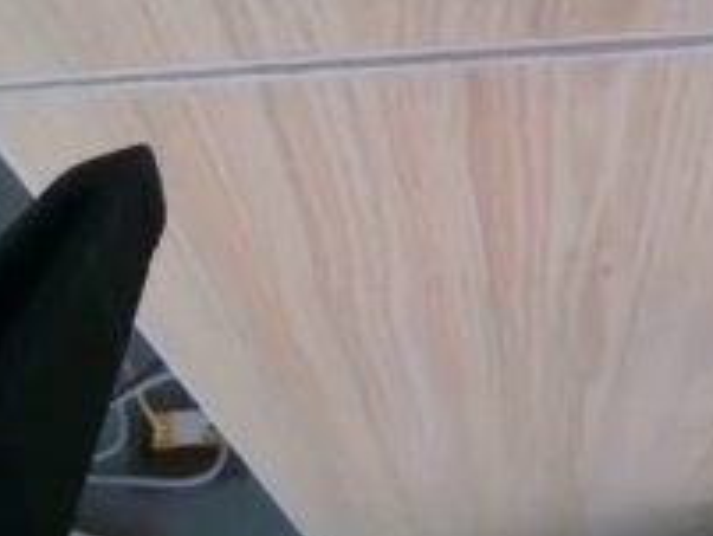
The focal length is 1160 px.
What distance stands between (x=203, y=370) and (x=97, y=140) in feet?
0.688

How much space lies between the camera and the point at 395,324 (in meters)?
0.551

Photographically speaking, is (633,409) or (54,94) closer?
(54,94)

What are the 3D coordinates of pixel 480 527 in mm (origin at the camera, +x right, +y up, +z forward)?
(96, -194, 887)

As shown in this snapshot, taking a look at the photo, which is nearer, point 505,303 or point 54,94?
point 54,94

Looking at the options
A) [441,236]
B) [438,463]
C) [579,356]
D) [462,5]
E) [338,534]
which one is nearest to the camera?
[462,5]

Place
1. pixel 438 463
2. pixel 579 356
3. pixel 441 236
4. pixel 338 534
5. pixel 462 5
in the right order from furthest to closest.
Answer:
pixel 338 534 → pixel 438 463 → pixel 579 356 → pixel 441 236 → pixel 462 5

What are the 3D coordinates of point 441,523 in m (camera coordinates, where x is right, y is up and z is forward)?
(0.066, -0.187, 0.871)

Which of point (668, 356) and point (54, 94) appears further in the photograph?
point (668, 356)

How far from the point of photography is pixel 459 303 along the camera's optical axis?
0.533 metres

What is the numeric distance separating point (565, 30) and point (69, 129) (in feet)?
0.546

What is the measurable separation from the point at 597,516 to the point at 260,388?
0.364m

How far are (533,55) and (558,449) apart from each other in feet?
1.339

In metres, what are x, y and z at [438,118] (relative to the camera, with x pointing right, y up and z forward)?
(0.029, 0.051, 0.398)

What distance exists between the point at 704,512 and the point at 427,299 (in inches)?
17.92

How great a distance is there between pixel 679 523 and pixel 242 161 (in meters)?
0.614

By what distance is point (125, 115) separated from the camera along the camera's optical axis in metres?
0.397

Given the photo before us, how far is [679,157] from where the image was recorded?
423 millimetres

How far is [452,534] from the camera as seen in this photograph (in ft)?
2.933

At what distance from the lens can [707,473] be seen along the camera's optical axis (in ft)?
2.593

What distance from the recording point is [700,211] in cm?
46.1

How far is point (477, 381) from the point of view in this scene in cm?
61.6

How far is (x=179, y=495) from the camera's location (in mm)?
1051
